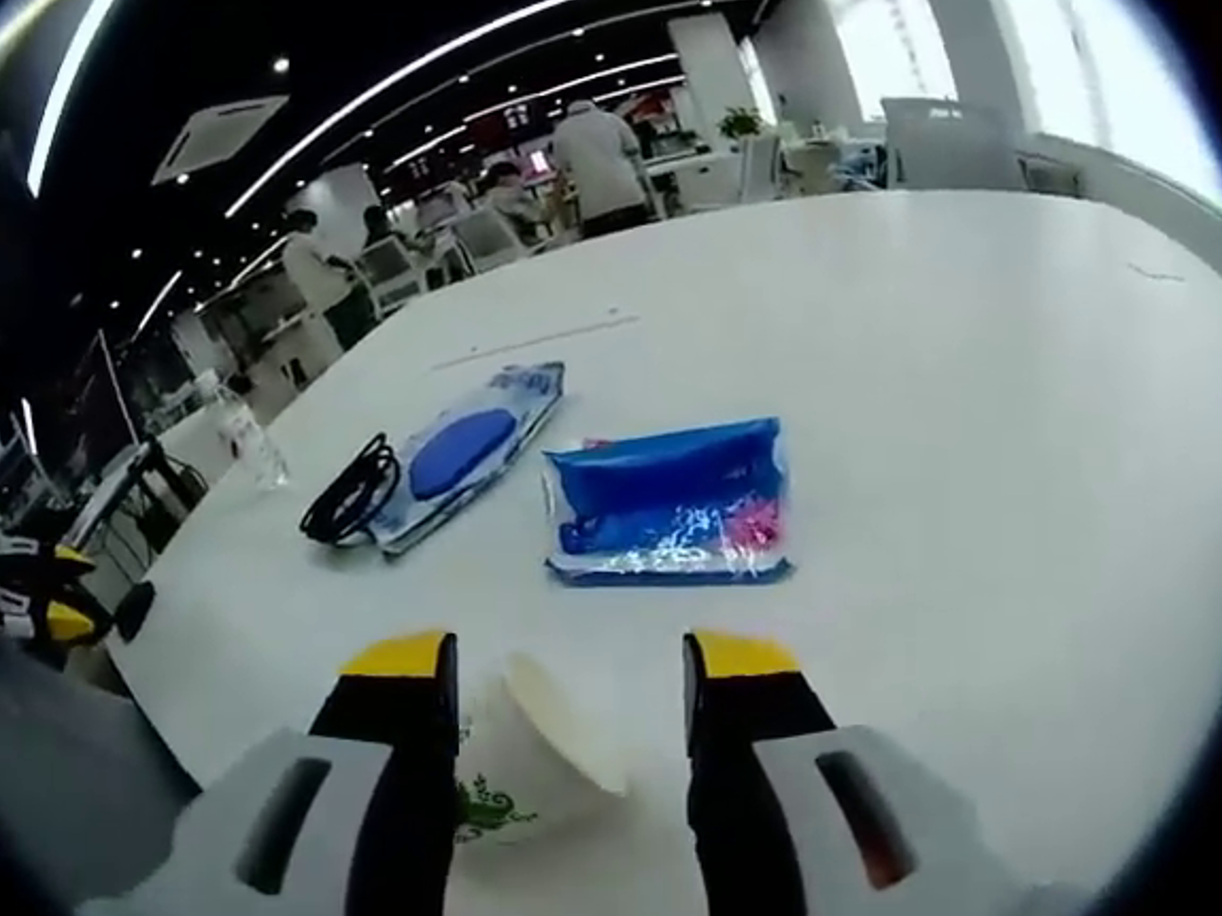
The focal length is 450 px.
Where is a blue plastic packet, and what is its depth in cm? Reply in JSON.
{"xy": [676, 506], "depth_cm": 22.9}
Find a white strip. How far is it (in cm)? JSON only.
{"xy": [341, 113], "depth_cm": 320.6}
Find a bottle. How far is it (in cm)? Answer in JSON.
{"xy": [247, 440], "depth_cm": 44.1}
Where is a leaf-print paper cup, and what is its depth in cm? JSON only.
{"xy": [540, 793], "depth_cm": 14.1}
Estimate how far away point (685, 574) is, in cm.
20.6
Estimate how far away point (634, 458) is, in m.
0.233
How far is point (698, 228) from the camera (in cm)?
78.5
